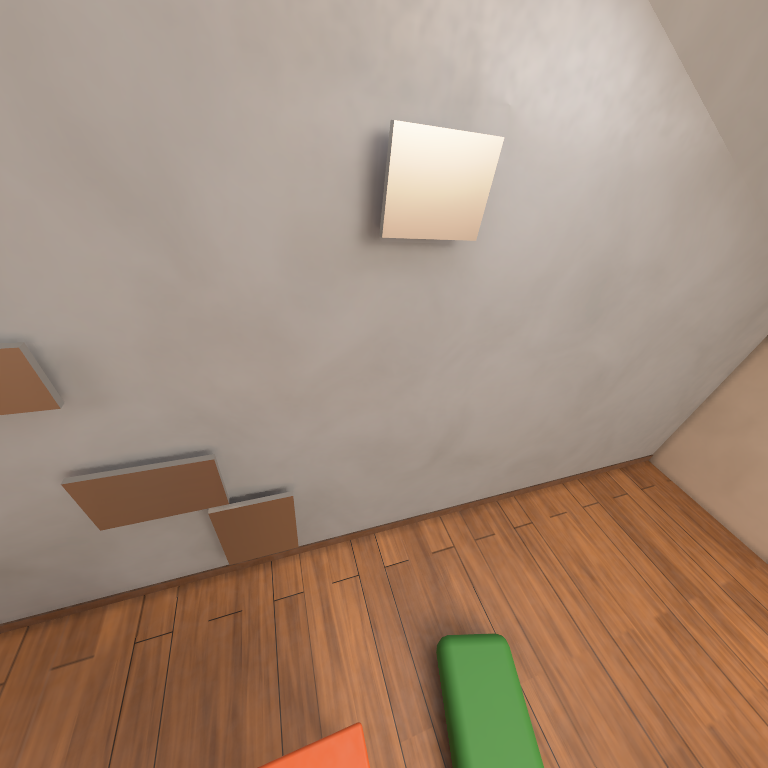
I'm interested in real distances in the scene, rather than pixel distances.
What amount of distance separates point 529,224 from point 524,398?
0.741 m

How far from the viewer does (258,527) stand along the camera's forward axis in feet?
4.067

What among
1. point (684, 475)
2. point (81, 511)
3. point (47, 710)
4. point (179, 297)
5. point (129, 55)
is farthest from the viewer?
point (684, 475)

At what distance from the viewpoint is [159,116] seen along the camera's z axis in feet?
1.761

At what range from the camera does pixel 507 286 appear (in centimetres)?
98.4

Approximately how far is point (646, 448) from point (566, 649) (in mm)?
1491

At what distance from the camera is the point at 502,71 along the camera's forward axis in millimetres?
646

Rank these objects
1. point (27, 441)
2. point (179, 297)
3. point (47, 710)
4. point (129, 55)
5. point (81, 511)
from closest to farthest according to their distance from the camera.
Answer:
point (129, 55) < point (179, 297) < point (27, 441) < point (81, 511) < point (47, 710)

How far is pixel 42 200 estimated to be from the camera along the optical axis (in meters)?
0.555

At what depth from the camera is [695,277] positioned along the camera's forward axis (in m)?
1.242

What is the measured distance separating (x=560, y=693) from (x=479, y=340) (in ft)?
4.772

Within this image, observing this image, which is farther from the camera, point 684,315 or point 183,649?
point 684,315

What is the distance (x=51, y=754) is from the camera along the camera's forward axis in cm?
103.7

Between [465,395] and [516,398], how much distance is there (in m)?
0.275

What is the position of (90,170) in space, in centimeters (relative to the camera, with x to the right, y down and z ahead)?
(-50.0, -36.4, 55.1)

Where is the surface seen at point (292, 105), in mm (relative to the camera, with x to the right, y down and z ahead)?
(-164, -500, 580)

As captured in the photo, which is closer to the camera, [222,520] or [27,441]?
[27,441]

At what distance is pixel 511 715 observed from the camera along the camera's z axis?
1134 mm

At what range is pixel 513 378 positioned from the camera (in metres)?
1.277

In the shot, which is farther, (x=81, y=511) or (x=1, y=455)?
(x=81, y=511)

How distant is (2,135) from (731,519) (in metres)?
3.306

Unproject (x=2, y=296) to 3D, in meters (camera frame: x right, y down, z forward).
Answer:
(-0.730, -0.167, 0.619)

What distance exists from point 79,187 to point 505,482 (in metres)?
2.001
